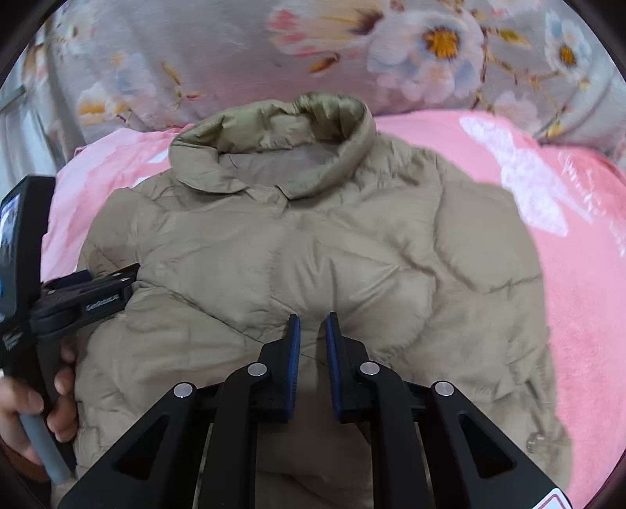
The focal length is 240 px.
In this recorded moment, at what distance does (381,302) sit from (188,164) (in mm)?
237

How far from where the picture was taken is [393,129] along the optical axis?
31.4cm

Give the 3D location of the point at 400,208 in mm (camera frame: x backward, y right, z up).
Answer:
(-166, 62, 40)

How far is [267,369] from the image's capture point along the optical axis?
7.4 cm

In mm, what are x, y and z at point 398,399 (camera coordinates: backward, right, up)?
(-60, 25, -40)

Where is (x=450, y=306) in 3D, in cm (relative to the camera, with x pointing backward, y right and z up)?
(-11.7, 7.5, -2.4)

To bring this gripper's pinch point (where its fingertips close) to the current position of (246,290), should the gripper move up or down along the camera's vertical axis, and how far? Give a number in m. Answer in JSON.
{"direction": "up", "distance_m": 0.022}

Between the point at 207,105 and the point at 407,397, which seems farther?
the point at 207,105

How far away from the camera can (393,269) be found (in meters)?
0.129

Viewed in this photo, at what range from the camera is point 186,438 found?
0.046m

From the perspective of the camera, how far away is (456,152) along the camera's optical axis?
26.3cm

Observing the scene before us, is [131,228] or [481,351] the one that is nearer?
[481,351]

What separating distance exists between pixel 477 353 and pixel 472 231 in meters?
0.085

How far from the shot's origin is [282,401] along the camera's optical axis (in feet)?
0.210

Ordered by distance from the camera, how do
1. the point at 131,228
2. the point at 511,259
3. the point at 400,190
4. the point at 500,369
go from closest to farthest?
the point at 500,369 < the point at 511,259 < the point at 400,190 < the point at 131,228

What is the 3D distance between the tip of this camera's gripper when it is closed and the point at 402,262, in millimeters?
65

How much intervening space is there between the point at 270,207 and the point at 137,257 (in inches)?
5.64

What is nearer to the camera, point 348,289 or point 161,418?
point 161,418

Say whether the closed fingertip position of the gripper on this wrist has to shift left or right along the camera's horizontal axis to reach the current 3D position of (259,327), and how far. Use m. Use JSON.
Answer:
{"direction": "left", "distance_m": 0.029}

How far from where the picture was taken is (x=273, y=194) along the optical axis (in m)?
0.219

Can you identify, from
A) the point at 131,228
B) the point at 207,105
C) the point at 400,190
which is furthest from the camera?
the point at 207,105

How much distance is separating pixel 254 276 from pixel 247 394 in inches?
2.84

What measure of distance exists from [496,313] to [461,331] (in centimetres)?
2.8

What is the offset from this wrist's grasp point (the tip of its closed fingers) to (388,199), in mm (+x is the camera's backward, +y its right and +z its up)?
(-44, 55, 84)

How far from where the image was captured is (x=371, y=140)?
198 millimetres

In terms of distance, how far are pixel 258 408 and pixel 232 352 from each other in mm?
53

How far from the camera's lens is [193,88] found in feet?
1.095
